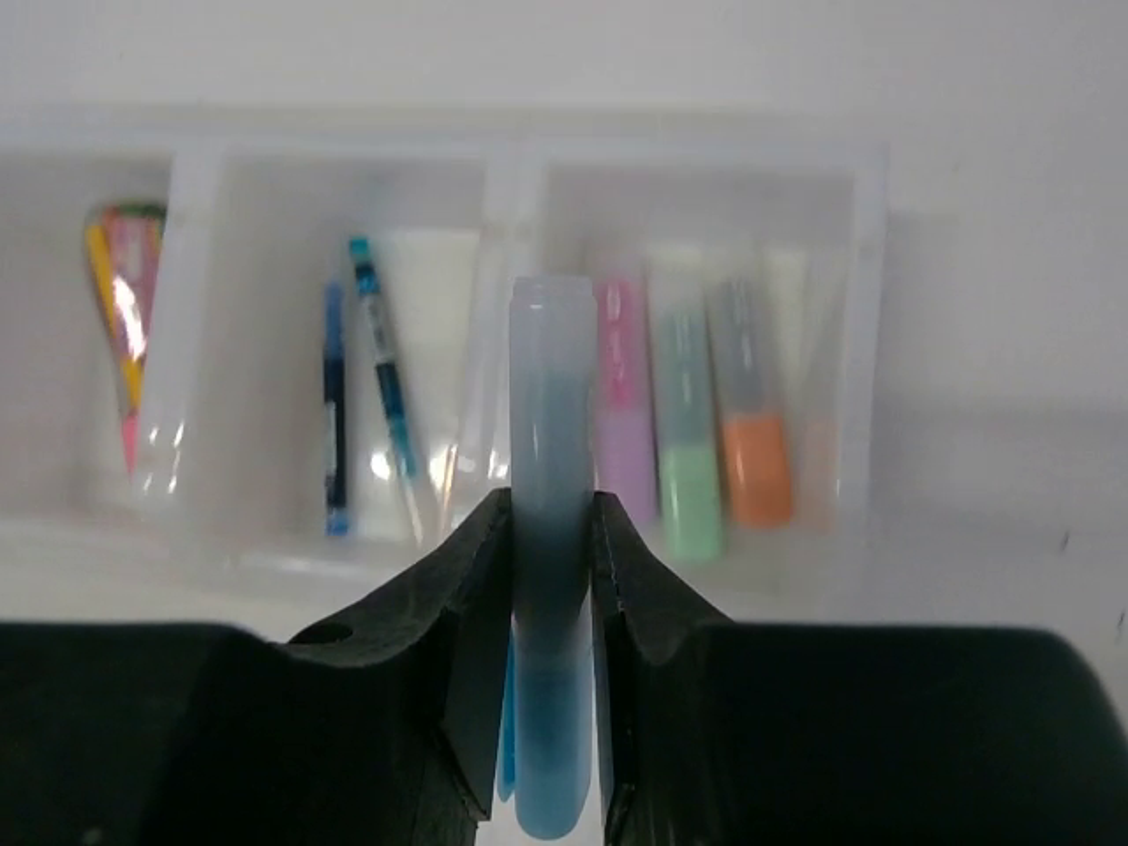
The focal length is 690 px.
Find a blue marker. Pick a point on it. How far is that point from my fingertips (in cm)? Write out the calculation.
Where the fingertips would meet: pixel (552, 507), depth ≈ 14.9 cm
Blue marker: pixel (420, 501), depth ≈ 30.8 cm
Ahead = object depth − fingertip depth = 30.8 − 14.9 = 15.9 cm
Right of the fingertips ≈ -6.5 cm
Down from the fingertips ≈ 1.8 cm
Total distance = √(ahead² + right² + down²) = √(15.9² + (-6.5)² + 1.8²) = 17.3 cm
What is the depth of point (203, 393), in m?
0.244
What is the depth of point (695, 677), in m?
0.035
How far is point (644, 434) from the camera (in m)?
0.294
